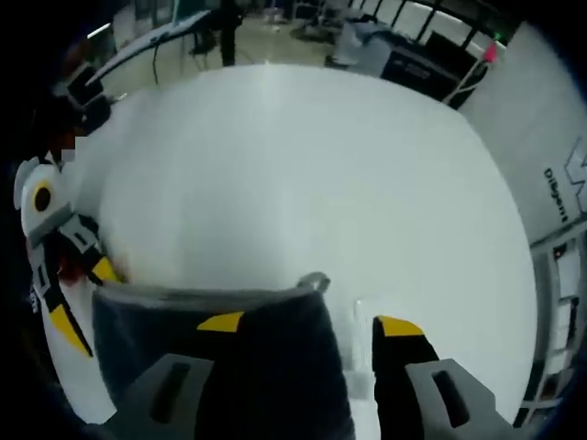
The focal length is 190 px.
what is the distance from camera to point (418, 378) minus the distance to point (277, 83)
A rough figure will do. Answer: -21 cm
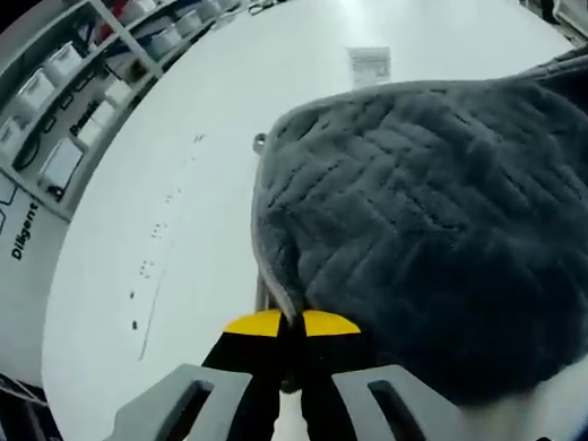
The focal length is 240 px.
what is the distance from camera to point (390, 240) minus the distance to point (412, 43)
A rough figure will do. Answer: -9 cm
